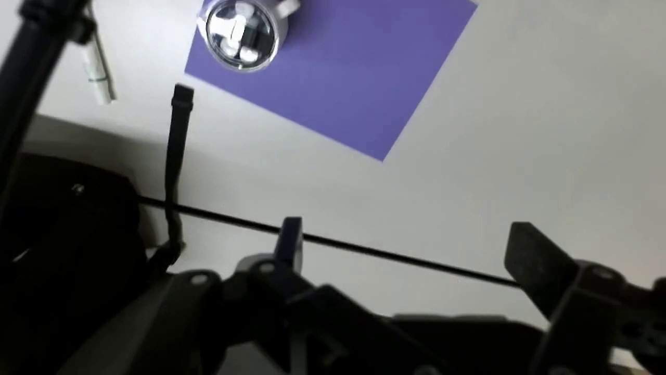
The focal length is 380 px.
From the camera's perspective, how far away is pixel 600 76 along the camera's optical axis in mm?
550

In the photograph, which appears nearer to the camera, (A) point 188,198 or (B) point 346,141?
(B) point 346,141

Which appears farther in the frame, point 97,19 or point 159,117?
point 159,117

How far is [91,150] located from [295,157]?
13.00 inches

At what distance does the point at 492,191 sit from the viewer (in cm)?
65.4

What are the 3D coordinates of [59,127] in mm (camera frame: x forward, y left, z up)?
(598, 431, 97)

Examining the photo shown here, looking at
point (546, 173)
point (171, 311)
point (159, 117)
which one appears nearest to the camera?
point (171, 311)

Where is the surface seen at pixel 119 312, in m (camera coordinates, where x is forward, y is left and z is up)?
(0.617, 0.348, -0.199)

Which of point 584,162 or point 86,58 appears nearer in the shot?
point 86,58

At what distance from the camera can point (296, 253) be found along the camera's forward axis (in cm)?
13.0

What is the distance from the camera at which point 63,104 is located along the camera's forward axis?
0.58 metres

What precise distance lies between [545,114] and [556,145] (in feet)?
0.20

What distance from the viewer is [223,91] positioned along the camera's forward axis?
1.855 ft

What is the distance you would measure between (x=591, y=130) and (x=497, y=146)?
0.14 m

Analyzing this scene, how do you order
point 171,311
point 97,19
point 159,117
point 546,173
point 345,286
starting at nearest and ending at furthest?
1. point 171,311
2. point 97,19
3. point 159,117
4. point 546,173
5. point 345,286

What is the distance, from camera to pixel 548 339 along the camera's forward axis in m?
0.08

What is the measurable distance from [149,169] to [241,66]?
11.55 inches

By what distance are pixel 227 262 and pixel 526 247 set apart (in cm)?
66.9

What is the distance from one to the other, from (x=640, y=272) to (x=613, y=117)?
0.36 m

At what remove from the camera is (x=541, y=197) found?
0.66 meters

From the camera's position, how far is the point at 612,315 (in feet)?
0.29

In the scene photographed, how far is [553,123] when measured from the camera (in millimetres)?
587

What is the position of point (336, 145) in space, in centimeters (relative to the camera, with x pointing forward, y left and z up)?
(60.9, -0.2, 7.1)
